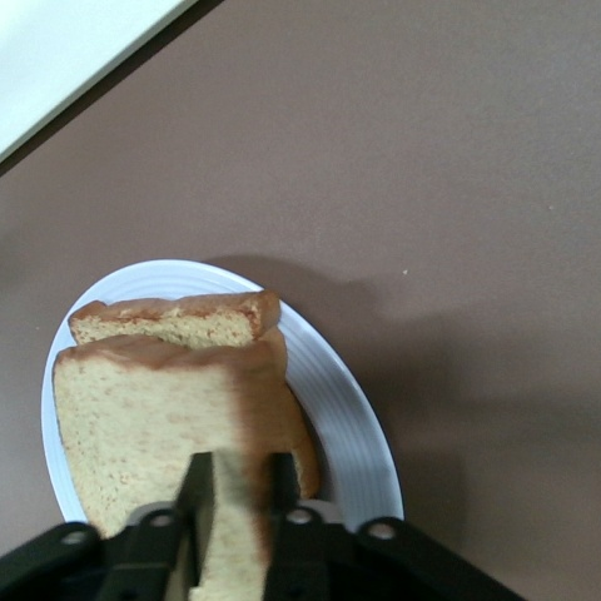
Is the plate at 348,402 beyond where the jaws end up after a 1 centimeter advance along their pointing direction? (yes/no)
Yes

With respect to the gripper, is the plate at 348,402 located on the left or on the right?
Right

